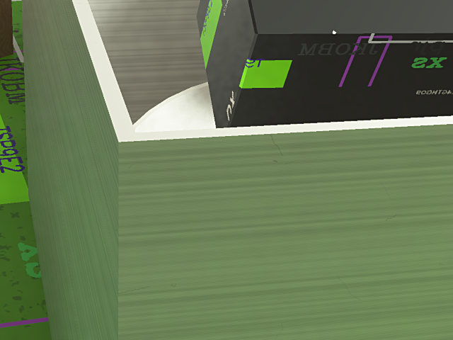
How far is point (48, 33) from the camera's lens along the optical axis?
51.6 centimetres

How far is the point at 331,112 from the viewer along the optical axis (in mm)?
442

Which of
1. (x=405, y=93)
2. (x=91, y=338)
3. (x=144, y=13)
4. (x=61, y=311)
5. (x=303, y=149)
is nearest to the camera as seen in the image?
(x=303, y=149)

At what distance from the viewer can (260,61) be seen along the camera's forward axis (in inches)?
16.16

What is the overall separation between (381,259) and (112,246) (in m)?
0.074

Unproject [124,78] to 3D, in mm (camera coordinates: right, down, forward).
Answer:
(-61, -54, 729)

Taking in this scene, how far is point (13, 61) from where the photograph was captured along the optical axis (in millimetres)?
953

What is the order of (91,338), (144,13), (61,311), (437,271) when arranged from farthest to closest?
(144,13) → (61,311) → (91,338) → (437,271)

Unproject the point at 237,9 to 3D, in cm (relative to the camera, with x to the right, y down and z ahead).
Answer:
(0.4, -5.5, 42.1)

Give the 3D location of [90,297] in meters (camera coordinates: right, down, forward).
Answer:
(-0.044, 0.042, 0.403)

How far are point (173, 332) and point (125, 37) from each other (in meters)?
0.402

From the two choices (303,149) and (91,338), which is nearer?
(303,149)

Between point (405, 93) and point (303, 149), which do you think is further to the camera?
point (405, 93)

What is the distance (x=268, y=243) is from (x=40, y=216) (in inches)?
13.07

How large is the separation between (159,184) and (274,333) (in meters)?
0.059

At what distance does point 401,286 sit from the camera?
1.138ft

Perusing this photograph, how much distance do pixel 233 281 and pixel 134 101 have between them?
413 millimetres

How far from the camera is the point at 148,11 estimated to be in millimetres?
714

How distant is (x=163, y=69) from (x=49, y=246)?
176 millimetres

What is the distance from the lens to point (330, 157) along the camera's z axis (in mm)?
323

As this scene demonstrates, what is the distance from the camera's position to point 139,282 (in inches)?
12.90

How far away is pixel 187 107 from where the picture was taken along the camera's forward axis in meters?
0.667
